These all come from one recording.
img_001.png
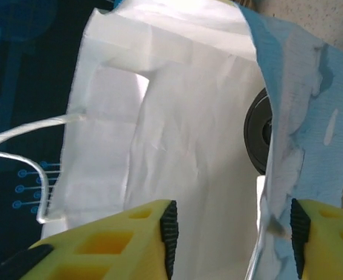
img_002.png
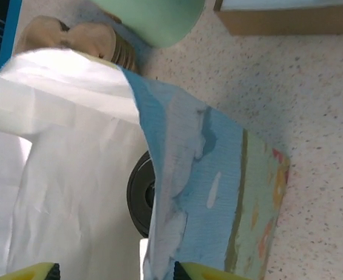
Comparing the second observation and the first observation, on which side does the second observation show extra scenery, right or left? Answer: Right.
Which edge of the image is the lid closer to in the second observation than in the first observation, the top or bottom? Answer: Bottom.
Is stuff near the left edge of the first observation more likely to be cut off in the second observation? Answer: Yes.
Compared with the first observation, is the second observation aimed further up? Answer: Yes.
